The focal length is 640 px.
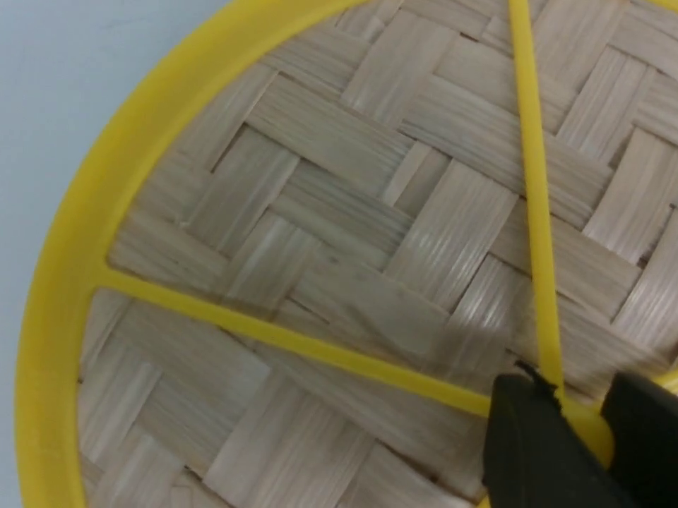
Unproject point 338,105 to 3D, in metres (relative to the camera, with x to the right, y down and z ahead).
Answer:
(0.000, -0.030, 0.131)

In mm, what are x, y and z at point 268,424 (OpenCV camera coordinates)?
(-13, 32, 119)

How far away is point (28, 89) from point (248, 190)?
4.69 inches

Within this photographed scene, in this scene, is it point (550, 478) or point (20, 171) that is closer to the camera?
point (550, 478)

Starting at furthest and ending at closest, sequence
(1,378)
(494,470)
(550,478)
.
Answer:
(1,378)
(494,470)
(550,478)

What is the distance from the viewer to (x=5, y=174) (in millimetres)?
202

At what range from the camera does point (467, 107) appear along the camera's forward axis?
127 mm

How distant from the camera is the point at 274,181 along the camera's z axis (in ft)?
0.42

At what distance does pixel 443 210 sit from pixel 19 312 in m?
0.14

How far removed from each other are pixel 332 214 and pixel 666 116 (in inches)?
2.59

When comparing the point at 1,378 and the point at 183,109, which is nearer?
the point at 183,109

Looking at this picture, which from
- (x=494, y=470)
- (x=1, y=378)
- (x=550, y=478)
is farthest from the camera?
(x=1, y=378)

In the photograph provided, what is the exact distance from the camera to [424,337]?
0.12 meters

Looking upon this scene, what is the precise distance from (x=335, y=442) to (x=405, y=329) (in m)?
0.02

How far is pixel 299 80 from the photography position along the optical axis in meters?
0.13

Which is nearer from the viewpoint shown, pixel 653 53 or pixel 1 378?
pixel 653 53

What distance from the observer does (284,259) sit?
0.13 m

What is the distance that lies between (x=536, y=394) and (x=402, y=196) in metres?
0.04

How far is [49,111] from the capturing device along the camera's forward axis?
0.670 ft

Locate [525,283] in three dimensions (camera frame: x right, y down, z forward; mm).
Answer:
(34, 6, 118)

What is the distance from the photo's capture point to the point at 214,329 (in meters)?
0.13

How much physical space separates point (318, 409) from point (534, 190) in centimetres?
5.7

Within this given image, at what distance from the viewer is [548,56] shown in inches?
5.08
